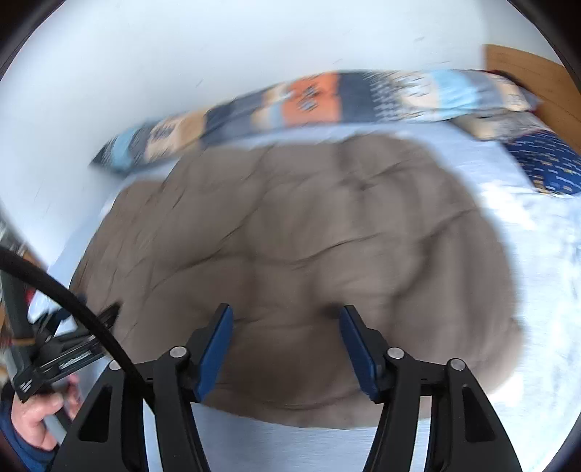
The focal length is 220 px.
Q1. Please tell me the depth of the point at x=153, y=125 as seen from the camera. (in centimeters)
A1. About 67.3 cm from the camera.

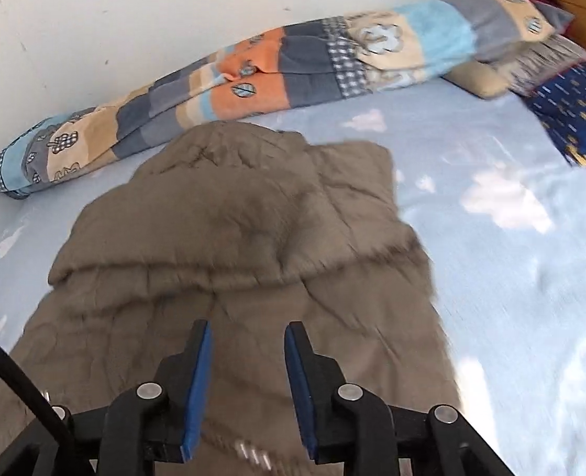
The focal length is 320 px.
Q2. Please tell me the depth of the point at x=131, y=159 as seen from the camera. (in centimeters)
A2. About 74.6 cm from the camera.

